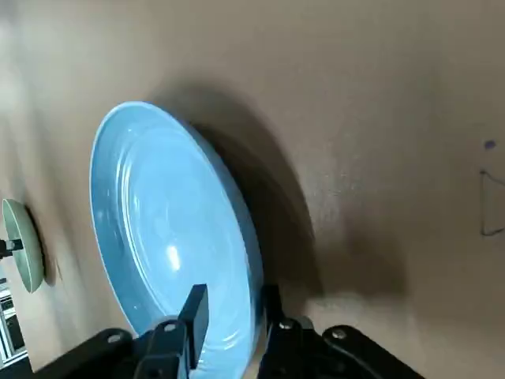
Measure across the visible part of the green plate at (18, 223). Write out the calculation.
Real size: about 16.3 cm
Edge pixels: (13, 200), (36, 288)
Size in pixels = sqrt((36 - 13)^2 + (288 - 200)^2) = 91 px
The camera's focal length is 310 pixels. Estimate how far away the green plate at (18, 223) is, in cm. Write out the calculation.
Distance from the camera = focal length * real size / size in pixels = 310 * 16.3 / 91 = 55.5 cm
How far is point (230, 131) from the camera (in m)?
0.167
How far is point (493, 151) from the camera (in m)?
0.093
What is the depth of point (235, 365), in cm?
17.3
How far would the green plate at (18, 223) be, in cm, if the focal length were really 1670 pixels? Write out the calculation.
Distance from the camera = focal length * real size / size in pixels = 1670 * 16.3 / 91 = 299.1 cm
